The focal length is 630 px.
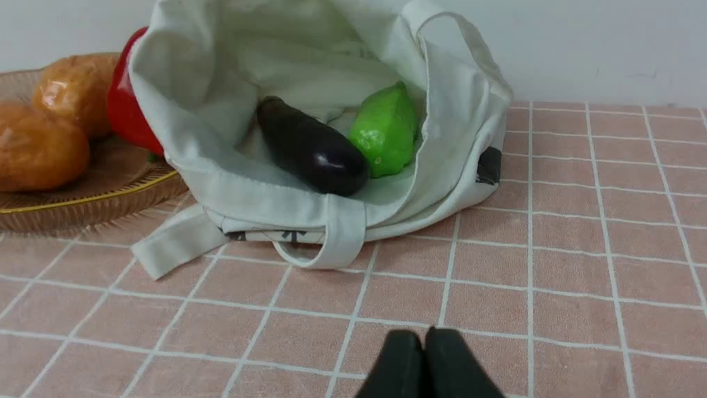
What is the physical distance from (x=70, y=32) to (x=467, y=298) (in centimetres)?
47.2

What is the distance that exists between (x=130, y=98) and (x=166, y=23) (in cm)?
9.3

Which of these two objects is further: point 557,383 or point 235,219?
point 235,219

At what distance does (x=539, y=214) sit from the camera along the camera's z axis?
16.18 inches

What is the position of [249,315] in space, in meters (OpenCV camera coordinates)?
(-0.056, 0.063, 0.341)

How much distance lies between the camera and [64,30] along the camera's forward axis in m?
0.613

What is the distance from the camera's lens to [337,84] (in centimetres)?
49.1

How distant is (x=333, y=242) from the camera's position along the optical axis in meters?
0.357

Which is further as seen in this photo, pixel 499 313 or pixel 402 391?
pixel 499 313

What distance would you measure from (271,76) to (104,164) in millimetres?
138

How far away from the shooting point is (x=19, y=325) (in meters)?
0.341

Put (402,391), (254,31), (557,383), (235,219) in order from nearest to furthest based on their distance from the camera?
(402,391), (557,383), (235,219), (254,31)

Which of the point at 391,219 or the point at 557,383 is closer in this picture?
the point at 557,383

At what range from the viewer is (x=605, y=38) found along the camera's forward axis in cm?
51.6

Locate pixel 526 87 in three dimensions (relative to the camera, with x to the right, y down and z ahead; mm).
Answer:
(154, -100, 555)

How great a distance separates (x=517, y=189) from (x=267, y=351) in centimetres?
21.4

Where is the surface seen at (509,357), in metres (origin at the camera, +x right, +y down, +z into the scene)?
(0.078, 0.079, 0.310)

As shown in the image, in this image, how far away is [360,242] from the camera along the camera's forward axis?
366mm

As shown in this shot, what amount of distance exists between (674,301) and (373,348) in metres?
0.170

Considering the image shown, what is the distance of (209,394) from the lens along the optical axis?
298mm

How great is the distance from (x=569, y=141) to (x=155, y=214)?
315 millimetres

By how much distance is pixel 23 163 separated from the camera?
1.399 ft

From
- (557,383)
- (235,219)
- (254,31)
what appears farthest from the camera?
(254,31)
